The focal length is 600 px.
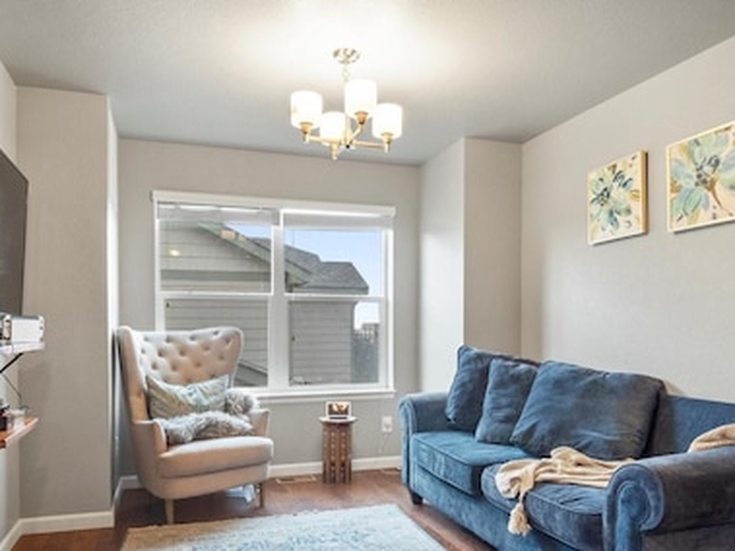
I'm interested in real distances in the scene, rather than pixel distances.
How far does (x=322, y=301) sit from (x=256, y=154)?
1246 mm

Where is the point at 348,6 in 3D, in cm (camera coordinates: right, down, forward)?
(-8, -110, 265)

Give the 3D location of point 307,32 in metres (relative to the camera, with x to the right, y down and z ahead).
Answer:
(-0.27, -1.09, 2.87)

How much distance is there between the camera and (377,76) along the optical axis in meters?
3.38

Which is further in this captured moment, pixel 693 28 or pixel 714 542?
pixel 693 28

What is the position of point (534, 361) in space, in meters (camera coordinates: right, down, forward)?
(1.14, 0.60, 4.01)

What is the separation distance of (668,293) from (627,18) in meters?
1.32

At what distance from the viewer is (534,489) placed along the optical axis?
244cm

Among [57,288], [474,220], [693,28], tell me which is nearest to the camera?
[693,28]

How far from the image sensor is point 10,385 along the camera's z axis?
319 cm

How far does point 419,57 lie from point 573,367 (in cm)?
184

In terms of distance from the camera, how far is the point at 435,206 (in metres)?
4.84

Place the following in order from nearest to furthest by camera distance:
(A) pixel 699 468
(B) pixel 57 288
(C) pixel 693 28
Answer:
(A) pixel 699 468 < (C) pixel 693 28 < (B) pixel 57 288

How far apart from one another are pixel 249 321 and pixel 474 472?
243 cm

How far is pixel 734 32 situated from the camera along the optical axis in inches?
110

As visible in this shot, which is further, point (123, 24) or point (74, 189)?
point (74, 189)

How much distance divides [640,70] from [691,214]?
0.83m

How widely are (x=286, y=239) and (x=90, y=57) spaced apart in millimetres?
1997

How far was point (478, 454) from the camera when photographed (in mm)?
3039

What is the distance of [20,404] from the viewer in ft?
10.9

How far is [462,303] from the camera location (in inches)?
169

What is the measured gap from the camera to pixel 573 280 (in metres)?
3.86

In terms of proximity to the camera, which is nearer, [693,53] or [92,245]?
[693,53]
